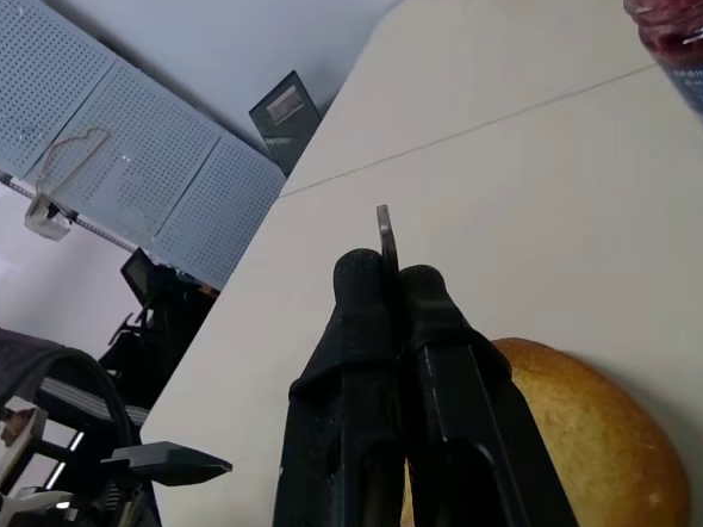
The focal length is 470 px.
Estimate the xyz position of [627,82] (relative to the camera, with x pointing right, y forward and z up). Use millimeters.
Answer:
(149, 254, 98)

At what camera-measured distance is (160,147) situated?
143.1 centimetres

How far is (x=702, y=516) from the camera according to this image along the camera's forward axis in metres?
0.134

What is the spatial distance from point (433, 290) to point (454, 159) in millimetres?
291

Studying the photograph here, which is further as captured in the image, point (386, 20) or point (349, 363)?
point (386, 20)

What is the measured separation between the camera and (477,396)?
2.42 inches

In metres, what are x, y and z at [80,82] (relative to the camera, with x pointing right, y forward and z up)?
(-0.773, 1.296, 0.515)

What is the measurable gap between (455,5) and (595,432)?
564mm

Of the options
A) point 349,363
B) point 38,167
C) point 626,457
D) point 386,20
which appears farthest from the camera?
point 38,167

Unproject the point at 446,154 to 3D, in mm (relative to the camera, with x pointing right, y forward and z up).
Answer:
(75, 373, 86)

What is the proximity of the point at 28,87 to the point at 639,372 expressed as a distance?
1546mm

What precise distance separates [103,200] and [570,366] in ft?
4.839

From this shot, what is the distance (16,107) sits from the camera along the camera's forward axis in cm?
123.0

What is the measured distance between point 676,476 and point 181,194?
4.947 feet

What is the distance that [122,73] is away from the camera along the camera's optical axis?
4.430 feet

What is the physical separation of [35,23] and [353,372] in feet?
5.257

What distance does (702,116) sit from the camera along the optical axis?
17.2cm

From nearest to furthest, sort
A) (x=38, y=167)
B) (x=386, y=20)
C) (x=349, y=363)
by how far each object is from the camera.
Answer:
(x=349, y=363) → (x=386, y=20) → (x=38, y=167)

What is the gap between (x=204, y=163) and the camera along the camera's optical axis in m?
1.503

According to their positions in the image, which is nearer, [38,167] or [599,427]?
[599,427]

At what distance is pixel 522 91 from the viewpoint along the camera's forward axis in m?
0.336

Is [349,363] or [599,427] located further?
[599,427]

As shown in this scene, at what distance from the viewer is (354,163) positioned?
53.7cm
